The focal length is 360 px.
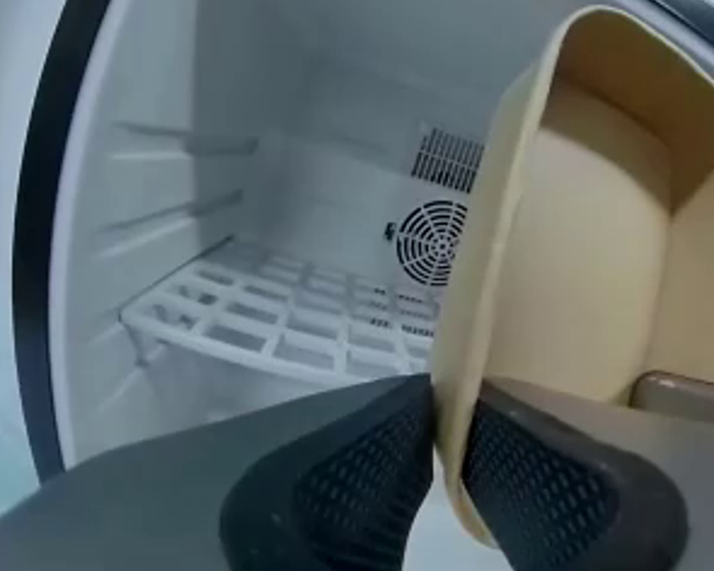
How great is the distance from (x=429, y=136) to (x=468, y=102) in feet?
0.155

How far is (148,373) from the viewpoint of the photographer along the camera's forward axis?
22.6cm

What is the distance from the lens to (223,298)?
0.737 feet

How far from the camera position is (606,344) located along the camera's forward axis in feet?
0.432

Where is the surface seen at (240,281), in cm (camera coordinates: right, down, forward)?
(-7.8, -0.1, 25.4)

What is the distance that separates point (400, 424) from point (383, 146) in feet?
0.844

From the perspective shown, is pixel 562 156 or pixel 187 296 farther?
pixel 187 296

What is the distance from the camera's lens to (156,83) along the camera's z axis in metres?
0.129

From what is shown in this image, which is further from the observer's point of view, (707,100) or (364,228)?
(364,228)

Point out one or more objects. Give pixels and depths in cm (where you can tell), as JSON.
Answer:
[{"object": "round fan grille", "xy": [436, 235], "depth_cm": 32.1}, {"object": "white wire shelf", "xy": [284, 296]}]

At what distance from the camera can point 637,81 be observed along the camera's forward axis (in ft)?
0.331

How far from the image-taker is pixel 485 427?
0.093 metres

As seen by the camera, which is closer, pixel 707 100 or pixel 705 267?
pixel 707 100

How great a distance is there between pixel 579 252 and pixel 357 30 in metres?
0.195

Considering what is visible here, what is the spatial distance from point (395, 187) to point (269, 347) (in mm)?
185

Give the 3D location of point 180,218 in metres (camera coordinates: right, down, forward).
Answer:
(-0.101, -0.034, 0.206)

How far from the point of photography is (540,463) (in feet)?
0.237

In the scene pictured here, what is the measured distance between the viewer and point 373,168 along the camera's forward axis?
0.307 meters
